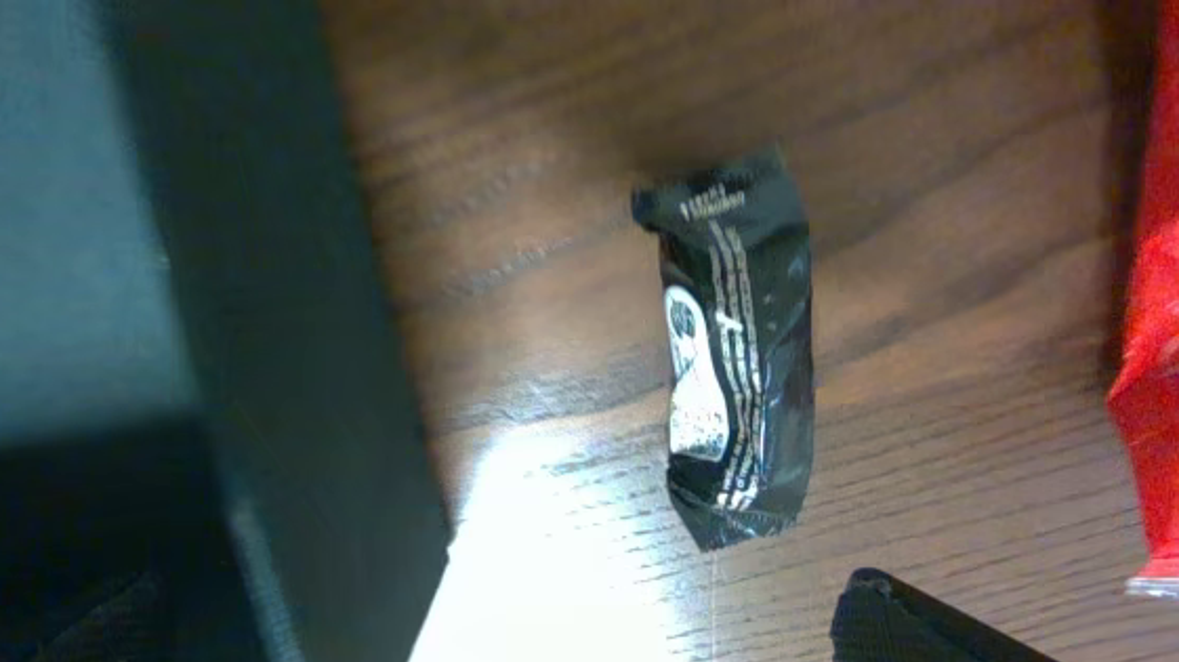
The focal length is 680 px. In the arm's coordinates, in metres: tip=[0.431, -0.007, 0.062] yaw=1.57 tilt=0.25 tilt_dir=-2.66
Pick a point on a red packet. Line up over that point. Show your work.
Red packet: pixel (1144, 396)
Where the gripper would land: (537, 458)
Error right in the picture ≈ 0.119 m
Error up in the picture ≈ 0.023 m
Picture right, in the arm's axes = (cos(yaw), sin(yaw)) = (cos(1.57), sin(1.57)) = (0.001, 1.000)
Picture up, in the arm's axes = (-sin(yaw), cos(yaw)) = (-1.000, 0.001)
Move = error right × picture right + error up × picture up = 0.119 × (0.001, 1.000) + 0.023 × (-1.000, 0.001) = (-0.023, 0.119) m
New position = tip + move = (0.431, -0.007) + (-0.023, 0.119) = (0.408, 0.112) m
Length of the move = √((-0.023)² + 0.119²) = 0.121 m
Already lined up (within 0.02 m)? 0.121 ≥ 0.02, so no
